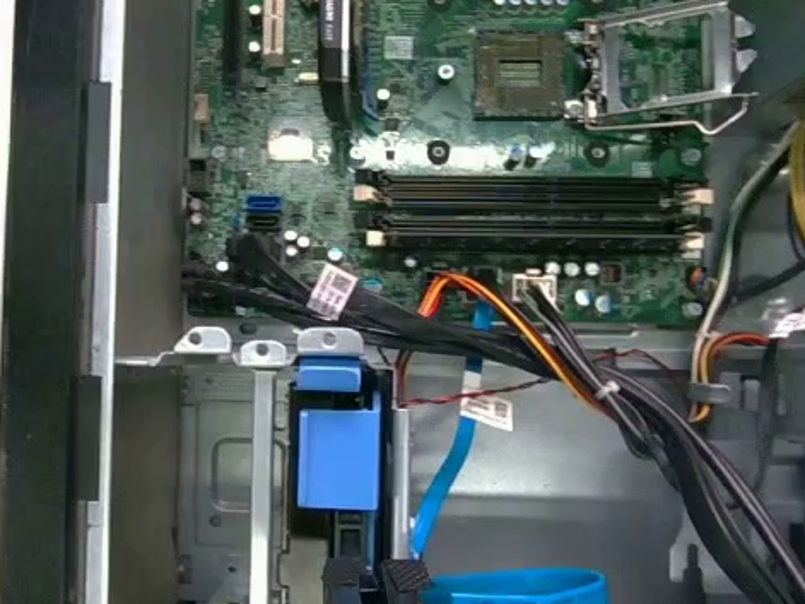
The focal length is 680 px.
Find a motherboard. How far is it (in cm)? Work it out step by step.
Pixel: (424, 94)
Edges: (191, 101), (700, 119)
Size in pixels = √((700 − 191)² + (119 − 101)²) = 509 px
Actual size ≈ 23.8 cm
Depth = focal length × actual size ÷ size in pixels = 680 × 23.8 ÷ 509 = 31.8 cm
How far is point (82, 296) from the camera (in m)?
0.17
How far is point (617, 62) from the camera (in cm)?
31.8
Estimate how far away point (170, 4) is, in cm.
28.3
